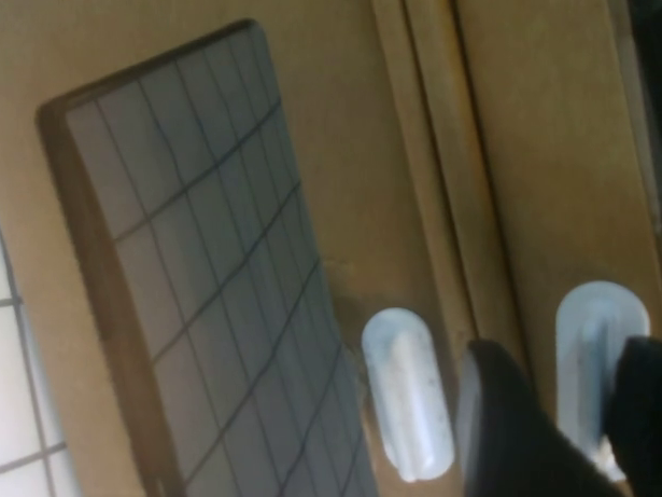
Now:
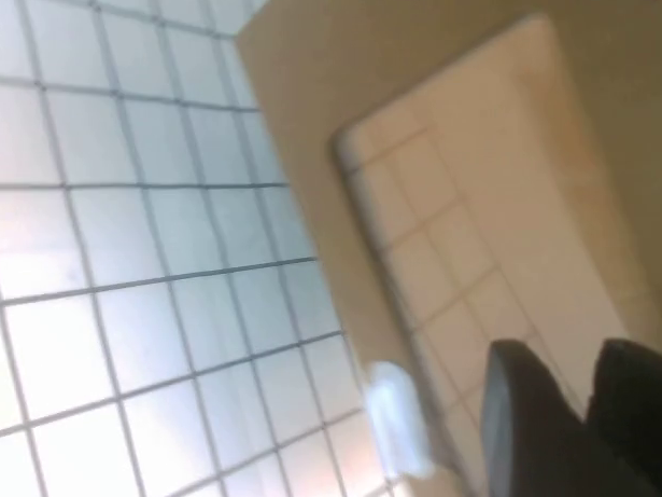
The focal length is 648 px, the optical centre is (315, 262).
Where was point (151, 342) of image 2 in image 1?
out of view
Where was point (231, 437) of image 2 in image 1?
out of view
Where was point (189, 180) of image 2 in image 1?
out of view
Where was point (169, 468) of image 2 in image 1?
out of view
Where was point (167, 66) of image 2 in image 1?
out of view
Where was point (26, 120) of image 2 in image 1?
out of view
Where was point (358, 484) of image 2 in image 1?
out of view
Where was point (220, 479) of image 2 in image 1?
out of view
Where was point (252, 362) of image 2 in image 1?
out of view
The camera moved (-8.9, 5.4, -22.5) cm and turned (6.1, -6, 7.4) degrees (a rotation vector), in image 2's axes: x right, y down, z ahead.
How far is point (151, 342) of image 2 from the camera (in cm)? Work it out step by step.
Same point in image 1: out of view, so can't triangulate
Estimated depth ~ 31.0 cm
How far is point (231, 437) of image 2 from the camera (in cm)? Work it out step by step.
Same point in image 1: out of view, so can't triangulate
Estimated depth ~ 32.6 cm
